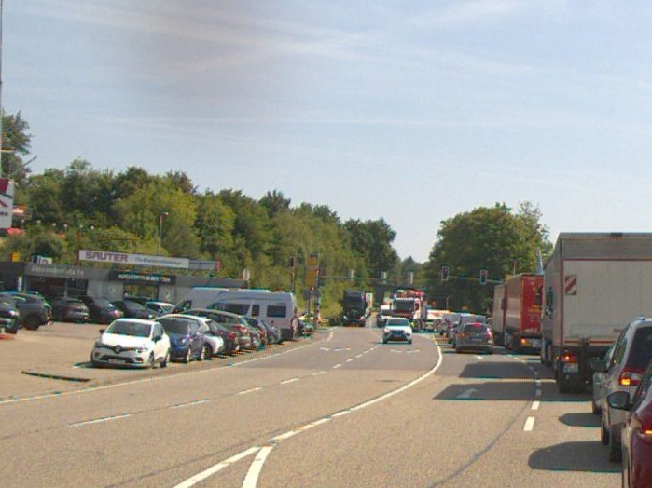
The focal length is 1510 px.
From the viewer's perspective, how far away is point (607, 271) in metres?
34.0

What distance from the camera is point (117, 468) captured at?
54.8 feet

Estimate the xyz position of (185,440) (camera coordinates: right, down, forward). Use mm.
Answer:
(-1899, 2546, 20634)

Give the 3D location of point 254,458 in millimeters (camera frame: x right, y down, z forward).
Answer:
(-849, 2434, 17930)

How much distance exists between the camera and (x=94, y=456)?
1813cm

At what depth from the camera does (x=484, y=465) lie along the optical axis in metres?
17.3

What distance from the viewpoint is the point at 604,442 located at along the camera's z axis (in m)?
20.7

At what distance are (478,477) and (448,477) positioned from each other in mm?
321

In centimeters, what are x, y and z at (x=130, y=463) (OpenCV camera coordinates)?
(-220, 237, 1718)

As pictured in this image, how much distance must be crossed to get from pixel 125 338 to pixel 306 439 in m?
25.9

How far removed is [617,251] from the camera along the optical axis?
33999 mm

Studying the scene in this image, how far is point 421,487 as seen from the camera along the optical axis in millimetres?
14850

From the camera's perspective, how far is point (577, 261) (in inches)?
1347

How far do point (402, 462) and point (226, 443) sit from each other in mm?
3305

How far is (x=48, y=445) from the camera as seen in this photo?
19.5m
